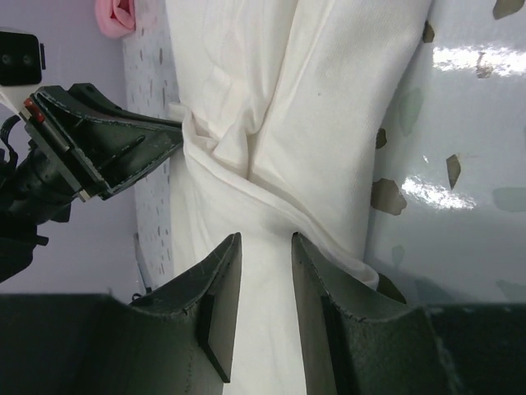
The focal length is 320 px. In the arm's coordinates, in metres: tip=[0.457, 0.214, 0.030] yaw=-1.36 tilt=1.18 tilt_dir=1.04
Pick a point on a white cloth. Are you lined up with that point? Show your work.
White cloth: at (288, 81)
Spot straight below the gripper: (286, 238)
Gap right in the image: about 0.004 m
Gap up in the image: about 0.070 m
Image right, in the arm's axes = (cos(yaw), sin(yaw)) = (cos(-1.36), sin(-1.36)) = (0.209, -0.978)
Image up, in the arm's axes = (-sin(yaw), cos(yaw)) = (0.978, 0.209)
Move = gap right * image right + gap up * image up = 0.004 * (0.209, -0.978) + 0.070 * (0.978, 0.209) = (0.069, 0.011) m
Target = tip + move = (0.457, 0.214) + (0.069, 0.011) = (0.526, 0.225) m
Length of the move = sqrt(0.069^2 + 0.011^2) = 0.070 m
Lined up (within 0.02 m)? 0.070 >= 0.02, so no
